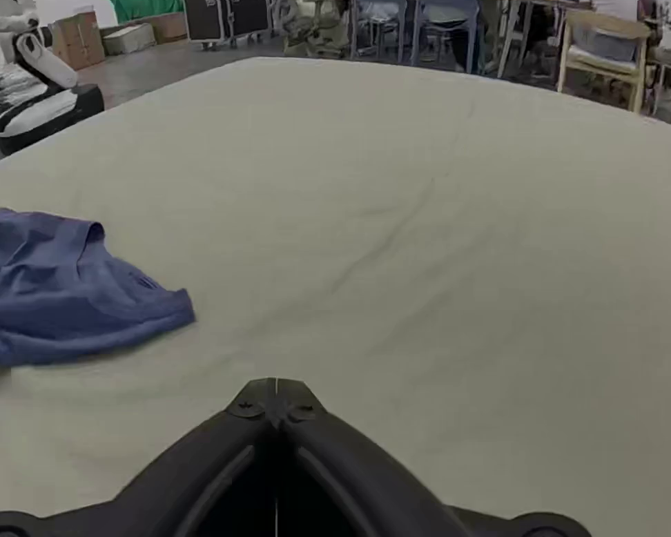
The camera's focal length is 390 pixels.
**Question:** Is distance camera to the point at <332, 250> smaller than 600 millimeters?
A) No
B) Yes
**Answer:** B) Yes

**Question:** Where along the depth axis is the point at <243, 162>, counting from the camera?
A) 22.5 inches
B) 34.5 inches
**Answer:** A) 22.5 inches

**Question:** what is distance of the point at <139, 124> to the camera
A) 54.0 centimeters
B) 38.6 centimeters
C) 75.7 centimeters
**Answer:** C) 75.7 centimeters

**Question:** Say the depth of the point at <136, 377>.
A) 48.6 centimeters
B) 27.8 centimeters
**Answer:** B) 27.8 centimeters

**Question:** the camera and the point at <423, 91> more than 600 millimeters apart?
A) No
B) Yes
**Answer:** B) Yes

